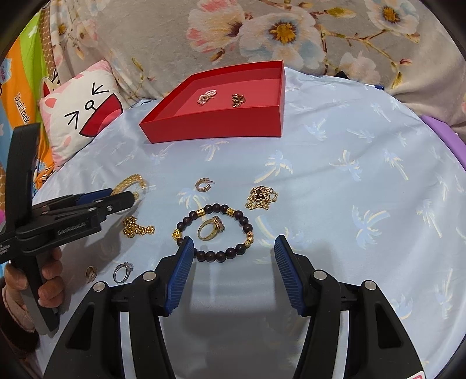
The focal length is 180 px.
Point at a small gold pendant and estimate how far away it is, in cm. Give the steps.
Pixel: (262, 195)
Edge pixels: (249, 195), (271, 202)
Size in pixels = √((271 − 249)² + (202 − 195)²) = 23 px
Physical size ≈ 2.3 cm
Depth = focal length × physical size / size in pixels = 180 × 2.3 / 23 = 18.0 cm
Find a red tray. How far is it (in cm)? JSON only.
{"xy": [177, 119], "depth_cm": 24.7}
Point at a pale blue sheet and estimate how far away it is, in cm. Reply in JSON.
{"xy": [369, 186], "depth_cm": 15.4}
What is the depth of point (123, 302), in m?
0.06
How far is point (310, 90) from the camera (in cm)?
30.6
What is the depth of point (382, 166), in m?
0.17
